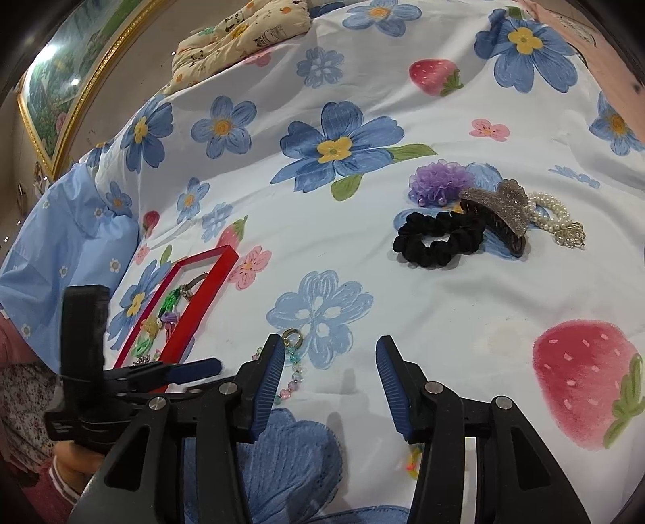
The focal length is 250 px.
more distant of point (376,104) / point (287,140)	Point (287,140)
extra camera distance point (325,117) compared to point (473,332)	0.309 m
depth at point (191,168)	0.556 m
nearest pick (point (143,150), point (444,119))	Point (444,119)
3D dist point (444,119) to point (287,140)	0.342 m
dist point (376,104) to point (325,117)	0.115 m
